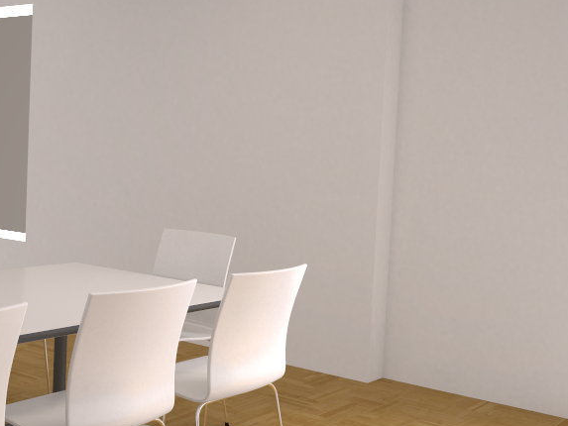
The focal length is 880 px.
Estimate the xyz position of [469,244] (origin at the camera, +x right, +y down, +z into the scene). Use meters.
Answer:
(1.06, 0.18, 5.11)

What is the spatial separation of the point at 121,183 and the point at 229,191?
1020 mm

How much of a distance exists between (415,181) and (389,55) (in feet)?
2.49

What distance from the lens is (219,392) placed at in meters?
3.16

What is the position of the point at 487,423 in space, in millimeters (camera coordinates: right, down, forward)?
(1047, 1089, 4648)

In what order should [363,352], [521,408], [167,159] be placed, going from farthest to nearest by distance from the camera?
[167,159]
[363,352]
[521,408]

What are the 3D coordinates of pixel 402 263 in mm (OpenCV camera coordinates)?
(712, 300, 5351)

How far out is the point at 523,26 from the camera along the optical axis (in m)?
4.89

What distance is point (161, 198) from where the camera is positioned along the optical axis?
6215 mm

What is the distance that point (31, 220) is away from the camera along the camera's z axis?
7037mm

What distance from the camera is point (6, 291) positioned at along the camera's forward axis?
142 inches

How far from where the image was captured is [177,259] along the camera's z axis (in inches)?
177

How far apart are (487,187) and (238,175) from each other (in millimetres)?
1641

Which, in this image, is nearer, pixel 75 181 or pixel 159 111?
pixel 159 111

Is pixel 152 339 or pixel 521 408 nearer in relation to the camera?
pixel 152 339

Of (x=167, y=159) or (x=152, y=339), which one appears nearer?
(x=152, y=339)

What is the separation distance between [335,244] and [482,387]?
118 centimetres

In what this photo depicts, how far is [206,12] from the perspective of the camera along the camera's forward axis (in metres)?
5.92

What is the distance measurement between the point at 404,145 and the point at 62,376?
255 centimetres

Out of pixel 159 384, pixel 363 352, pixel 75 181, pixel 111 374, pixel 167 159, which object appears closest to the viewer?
pixel 111 374

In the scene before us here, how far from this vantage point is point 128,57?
250 inches

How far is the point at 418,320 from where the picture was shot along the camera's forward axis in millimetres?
5304

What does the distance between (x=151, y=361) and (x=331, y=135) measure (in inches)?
112
